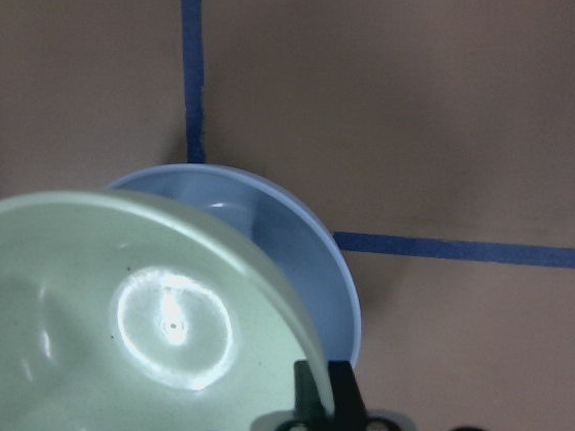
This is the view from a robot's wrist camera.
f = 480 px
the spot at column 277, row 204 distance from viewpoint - 225 mm
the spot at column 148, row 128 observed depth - 244 mm
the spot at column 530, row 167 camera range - 217 mm
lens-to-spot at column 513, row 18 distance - 202 mm
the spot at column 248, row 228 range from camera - 231 mm
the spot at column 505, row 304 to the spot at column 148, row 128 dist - 199 mm
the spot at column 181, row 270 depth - 172 mm
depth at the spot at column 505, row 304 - 238 mm
